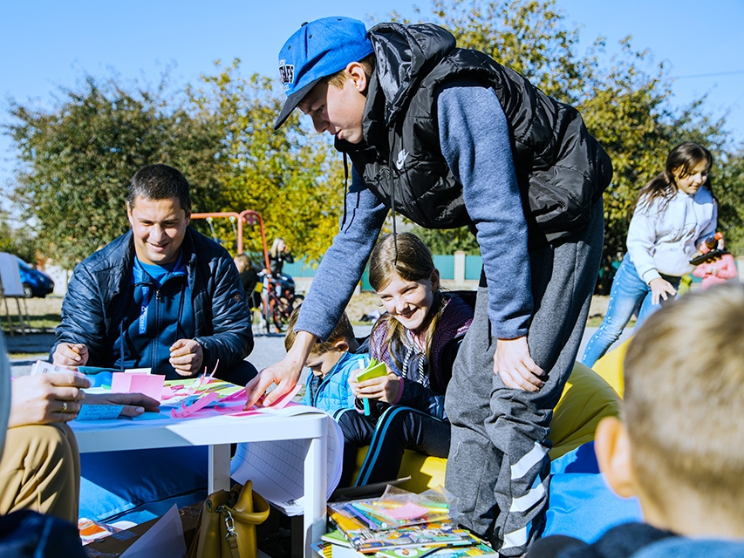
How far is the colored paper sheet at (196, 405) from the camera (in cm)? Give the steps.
Opposite edges: (171, 417), (217, 393)
True size ≈ 13.6 cm
Apparent size = sqrt((217 - 171)^2 + (417 - 393)^2) = 52 px
Focal length ≈ 730 px
Distance = focal length * true size / apparent size = 730 * 13.6 / 52 = 190.9 cm
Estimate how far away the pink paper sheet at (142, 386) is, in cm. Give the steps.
Opposite edges: (112, 380), (162, 388)
True size ≈ 14.0 cm
Apparent size = sqrt((162 - 112)^2 + (388 - 380)^2) = 51 px
Distance = focal length * true size / apparent size = 730 * 14.0 / 51 = 200.4 cm
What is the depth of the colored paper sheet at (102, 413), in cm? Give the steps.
Opposite edges: (79, 412), (121, 412)
True size ≈ 10.1 cm
Apparent size = 121 - 79 = 42 px
Distance = focal length * true size / apparent size = 730 * 10.1 / 42 = 175.5 cm
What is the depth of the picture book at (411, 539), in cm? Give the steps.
Opposite edges: (348, 541), (466, 532)
True size ≈ 32.9 cm
Apparent size = sqrt((466 - 348)^2 + (541 - 532)^2) = 118 px
Distance = focal length * true size / apparent size = 730 * 32.9 / 118 = 203.5 cm
